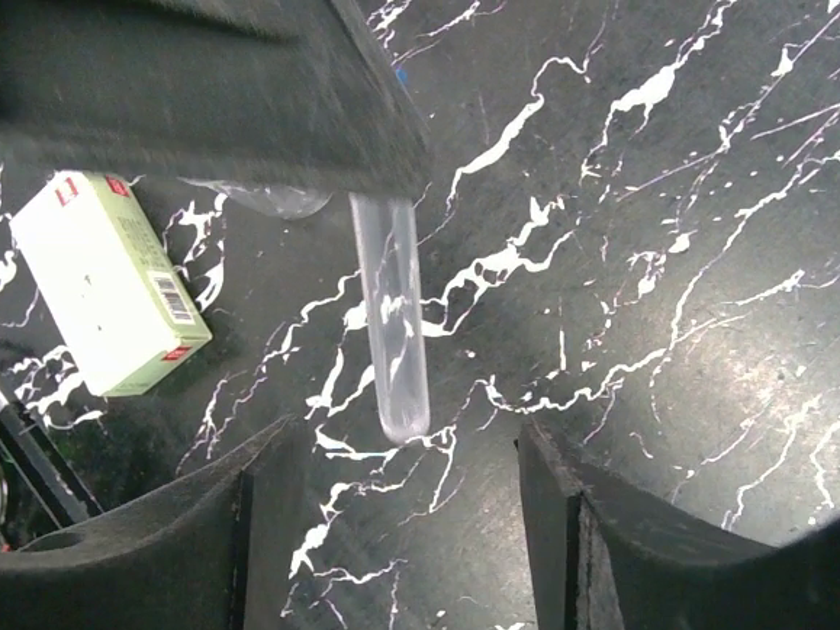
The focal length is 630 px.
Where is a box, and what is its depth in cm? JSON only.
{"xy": [128, 320], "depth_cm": 30.5}
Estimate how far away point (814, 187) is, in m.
0.251
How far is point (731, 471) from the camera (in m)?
0.255
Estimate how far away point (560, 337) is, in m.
0.278
